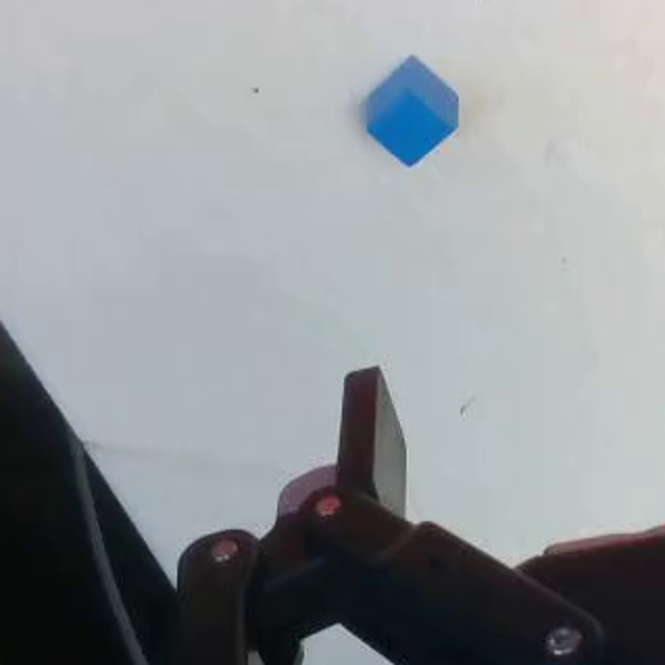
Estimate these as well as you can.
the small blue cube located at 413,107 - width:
39 mm
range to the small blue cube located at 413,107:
553 mm
